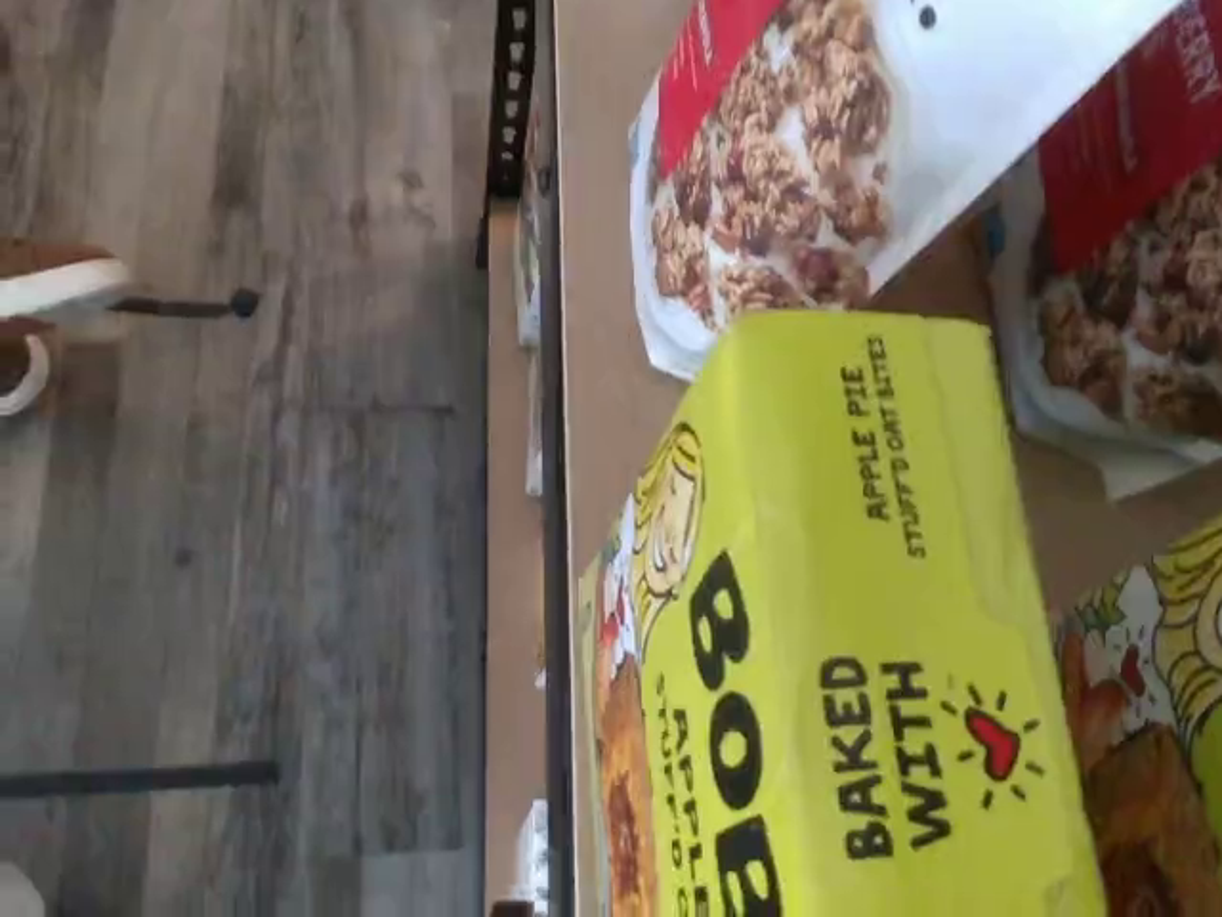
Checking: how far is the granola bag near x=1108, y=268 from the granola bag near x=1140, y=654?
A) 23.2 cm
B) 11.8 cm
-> B)
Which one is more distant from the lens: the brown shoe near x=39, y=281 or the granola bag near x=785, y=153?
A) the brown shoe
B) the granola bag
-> A)
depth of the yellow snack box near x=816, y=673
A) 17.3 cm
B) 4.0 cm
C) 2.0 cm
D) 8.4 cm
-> A)
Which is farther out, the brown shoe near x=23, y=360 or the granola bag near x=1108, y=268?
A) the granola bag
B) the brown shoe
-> B)
